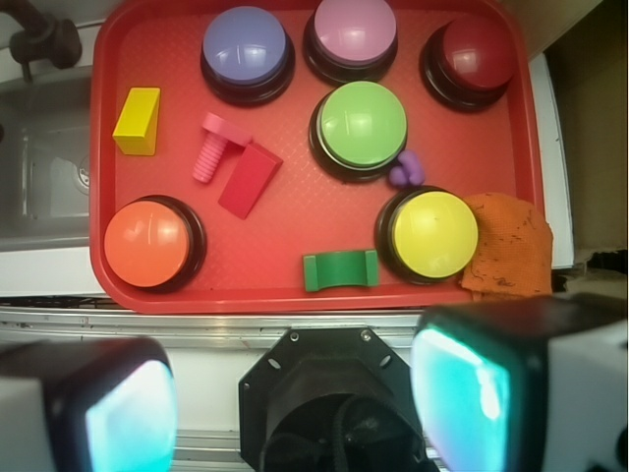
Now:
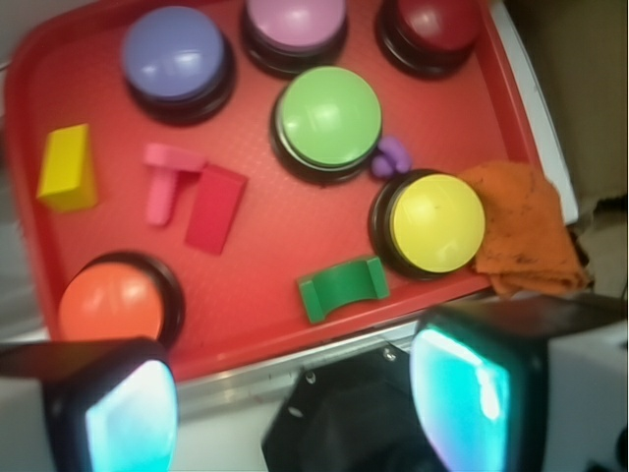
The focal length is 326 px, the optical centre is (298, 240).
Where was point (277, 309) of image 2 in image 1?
[281, 276]
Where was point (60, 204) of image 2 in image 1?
[125, 147]
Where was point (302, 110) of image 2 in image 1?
[340, 114]
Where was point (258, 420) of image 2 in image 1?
[243, 363]
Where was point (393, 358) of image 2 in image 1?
[368, 339]
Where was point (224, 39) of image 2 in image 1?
[288, 42]
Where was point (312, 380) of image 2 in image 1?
[295, 340]
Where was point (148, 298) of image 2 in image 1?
[178, 239]
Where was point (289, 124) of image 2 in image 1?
[327, 123]
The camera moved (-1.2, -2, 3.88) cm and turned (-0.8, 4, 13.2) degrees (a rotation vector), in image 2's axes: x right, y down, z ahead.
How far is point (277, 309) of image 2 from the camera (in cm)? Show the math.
Same point in image 1: (281, 276)
Lens distortion: small
Corrected for the turn = (281, 276) rotated by (0.8, -4, -13.2) degrees = (267, 277)
Disparity in y = 277 − 309 = -32 px
Pixels from centre = 277 − 240 = 37 px
Depth = (focal length × move down − pixels from centre × move ahead) ÷ disparity = (326 × (-2) − 37 × 3.88) ÷ (-32) = (-652 − 143.56) ÷ (-32) = -795.56 ÷ (-32) = 24.9 cm
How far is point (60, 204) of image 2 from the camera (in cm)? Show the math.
Same point in image 1: (125, 147)
Lens distortion: too large to triangulate
Depth by eye ≈ 23.0 cm
